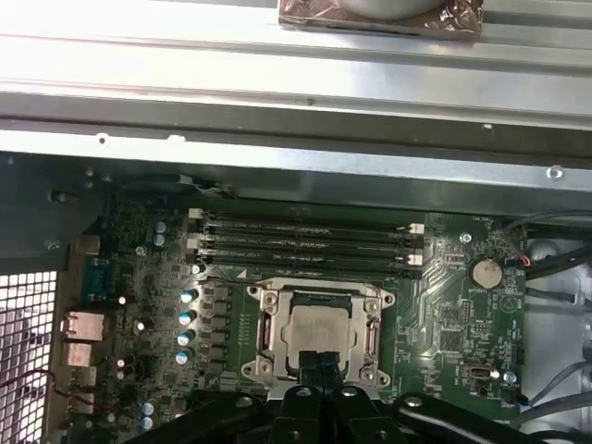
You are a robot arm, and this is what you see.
What is the distance between the camera and the spot at pixel column 181, row 134? In mm, please. Roughly is fine. about 112 mm
How much further from the camera does the spot at pixel column 243, row 334 appear to be than the spot at pixel column 544, row 144? In mm, please. Roughly is fine. about 146 mm
Determine the distance from the spot at pixel column 380, row 92 to the spot at pixel column 130, row 346. In mm, please. Roughly is fine. about 266 mm
quick q: the spot at pixel column 390, row 399 under 600 mm from the cam? yep
